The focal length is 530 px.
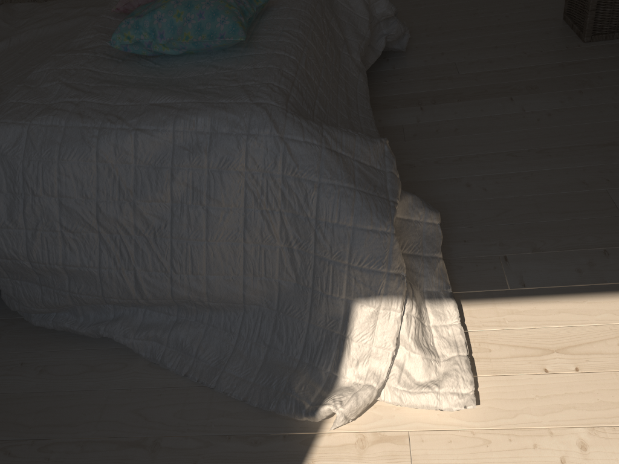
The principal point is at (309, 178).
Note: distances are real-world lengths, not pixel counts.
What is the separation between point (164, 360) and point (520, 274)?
2.87ft

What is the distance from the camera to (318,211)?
43.0 inches

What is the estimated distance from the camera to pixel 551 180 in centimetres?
155

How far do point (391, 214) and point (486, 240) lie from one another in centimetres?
43

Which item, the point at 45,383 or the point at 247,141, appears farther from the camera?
the point at 45,383

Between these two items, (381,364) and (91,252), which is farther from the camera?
(91,252)

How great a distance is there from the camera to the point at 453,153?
1.73m

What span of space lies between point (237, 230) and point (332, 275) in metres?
0.23

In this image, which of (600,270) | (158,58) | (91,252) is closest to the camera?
(91,252)

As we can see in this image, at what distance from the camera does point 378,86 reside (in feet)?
7.12

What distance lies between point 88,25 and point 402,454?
1452 mm

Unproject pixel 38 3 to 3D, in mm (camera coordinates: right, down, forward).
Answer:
(-1079, -696, 2128)

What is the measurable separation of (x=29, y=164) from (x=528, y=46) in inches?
76.7

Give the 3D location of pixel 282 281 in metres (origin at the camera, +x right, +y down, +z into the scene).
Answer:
(-0.06, 0.23, 1.18)

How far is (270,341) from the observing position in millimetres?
1205

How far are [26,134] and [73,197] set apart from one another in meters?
0.17

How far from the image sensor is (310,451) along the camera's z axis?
1036 mm

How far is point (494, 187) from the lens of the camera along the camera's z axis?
156 centimetres

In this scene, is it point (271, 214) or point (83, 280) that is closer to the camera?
point (271, 214)

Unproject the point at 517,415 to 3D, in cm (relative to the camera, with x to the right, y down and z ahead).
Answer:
(40, 46, 103)

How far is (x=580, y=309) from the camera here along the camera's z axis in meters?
1.19

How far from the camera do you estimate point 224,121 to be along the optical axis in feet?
3.69

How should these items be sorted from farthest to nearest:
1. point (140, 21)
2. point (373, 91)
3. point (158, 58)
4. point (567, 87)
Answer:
1. point (373, 91)
2. point (567, 87)
3. point (158, 58)
4. point (140, 21)
